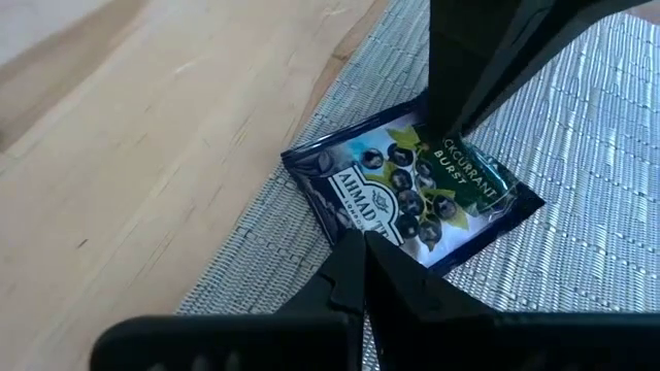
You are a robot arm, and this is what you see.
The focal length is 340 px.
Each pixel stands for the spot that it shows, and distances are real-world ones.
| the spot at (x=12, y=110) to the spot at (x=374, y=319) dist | 16.7 centimetres |
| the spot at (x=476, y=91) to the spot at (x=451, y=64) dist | 1.4 centimetres |
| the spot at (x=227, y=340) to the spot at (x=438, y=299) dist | 4.2 centimetres |
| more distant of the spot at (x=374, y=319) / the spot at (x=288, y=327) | the spot at (x=374, y=319) |
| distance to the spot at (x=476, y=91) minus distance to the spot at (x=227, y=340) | 9.0 centimetres |
